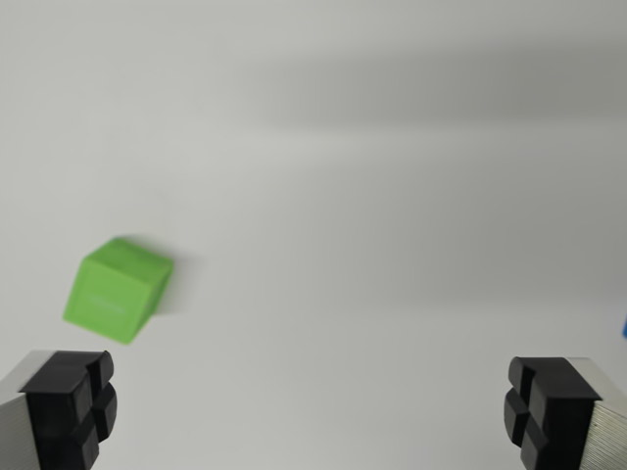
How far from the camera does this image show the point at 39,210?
41.1 cm

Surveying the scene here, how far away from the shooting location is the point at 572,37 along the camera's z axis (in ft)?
1.184

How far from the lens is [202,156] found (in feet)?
1.292

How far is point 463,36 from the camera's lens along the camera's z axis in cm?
36.3

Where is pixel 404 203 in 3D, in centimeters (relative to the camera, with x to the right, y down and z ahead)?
(6.7, -2.7, 39.9)

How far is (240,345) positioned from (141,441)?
0.141m

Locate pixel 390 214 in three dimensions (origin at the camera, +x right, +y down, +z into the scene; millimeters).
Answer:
(56, -18, 402)

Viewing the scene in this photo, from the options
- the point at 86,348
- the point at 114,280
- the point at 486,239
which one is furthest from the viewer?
the point at 86,348

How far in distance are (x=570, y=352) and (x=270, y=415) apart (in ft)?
0.886

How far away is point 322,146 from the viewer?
1.275 ft

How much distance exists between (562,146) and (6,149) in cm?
43.5

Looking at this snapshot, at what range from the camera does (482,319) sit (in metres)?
0.424

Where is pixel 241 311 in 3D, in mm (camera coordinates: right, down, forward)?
(-69, 65, 430)

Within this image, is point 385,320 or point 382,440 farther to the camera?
point 382,440

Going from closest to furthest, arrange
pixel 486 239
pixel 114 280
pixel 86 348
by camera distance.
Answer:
pixel 114 280 < pixel 486 239 < pixel 86 348

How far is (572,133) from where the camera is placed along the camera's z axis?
38.0 cm

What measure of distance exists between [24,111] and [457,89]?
0.333m

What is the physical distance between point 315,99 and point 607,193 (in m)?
0.239

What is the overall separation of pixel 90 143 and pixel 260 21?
6.44 inches

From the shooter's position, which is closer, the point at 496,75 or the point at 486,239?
the point at 496,75

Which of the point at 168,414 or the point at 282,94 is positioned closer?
the point at 282,94

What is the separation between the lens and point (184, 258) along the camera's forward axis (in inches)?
16.47

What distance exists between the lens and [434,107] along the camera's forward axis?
1.239ft
